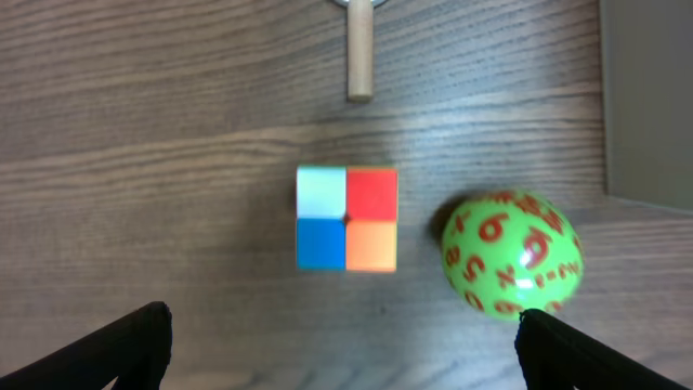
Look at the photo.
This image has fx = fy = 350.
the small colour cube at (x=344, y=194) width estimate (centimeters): 4.9
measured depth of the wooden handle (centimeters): 19.4
